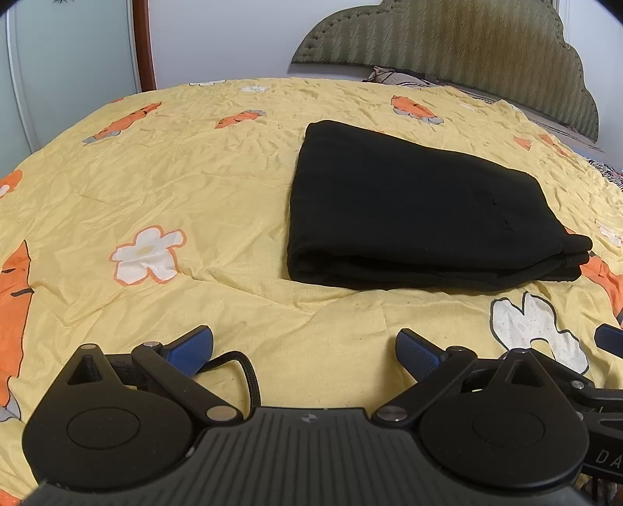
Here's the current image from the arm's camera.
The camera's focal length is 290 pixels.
- Tell me how far into the scene the yellow quilt at (194, 202) sits, measured from the camera. I need it in inches. Format: JSON
- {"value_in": 8.9}
- Tell me how far into the scene the surface at (204, 401) sits, measured from the camera. I need it in inches. Format: JSON
- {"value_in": 2.5}
- Tell me how far into the scene the surface at (188, 164) sits, measured from the camera. I need it in inches. Format: JSON
- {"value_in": 11.0}
- Tell me how far into the scene the surface at (145, 276) sits, measured from the camera. I need it in inches. Format: JSON
- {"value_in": 6.6}
